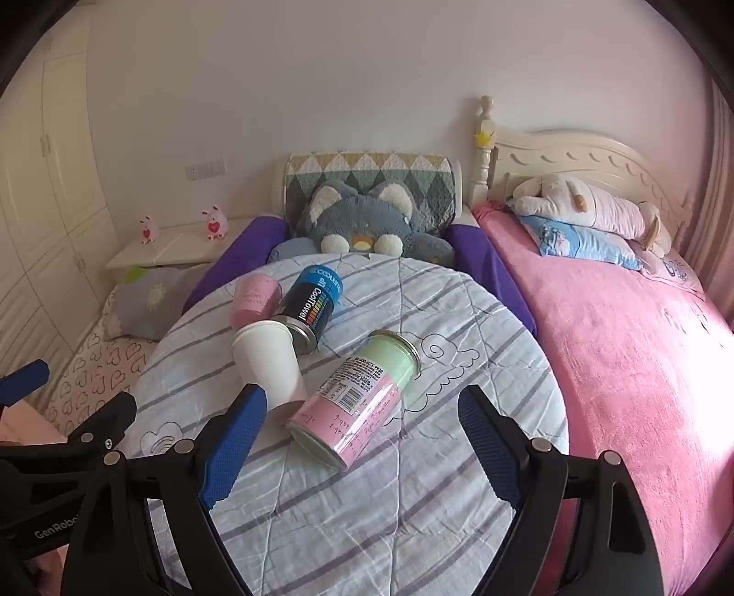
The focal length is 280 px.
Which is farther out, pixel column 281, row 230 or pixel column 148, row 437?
pixel column 281, row 230
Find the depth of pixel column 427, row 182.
98.1 centimetres
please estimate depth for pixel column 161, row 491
5.0 centimetres
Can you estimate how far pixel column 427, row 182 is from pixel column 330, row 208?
38.7 centimetres
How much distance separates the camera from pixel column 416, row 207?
96.4 centimetres
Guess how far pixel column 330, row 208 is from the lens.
94.6 centimetres
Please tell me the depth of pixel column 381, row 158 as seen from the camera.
101.1 centimetres
